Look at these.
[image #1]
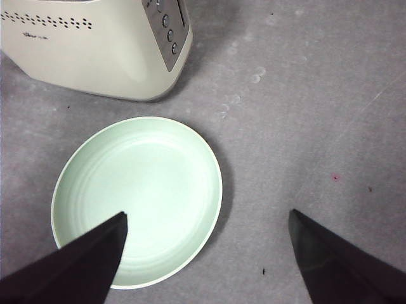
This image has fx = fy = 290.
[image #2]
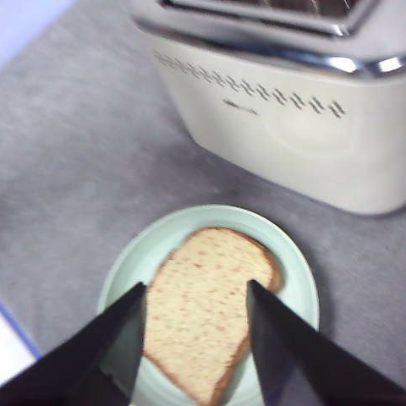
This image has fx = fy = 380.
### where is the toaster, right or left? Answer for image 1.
left

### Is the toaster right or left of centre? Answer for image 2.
right

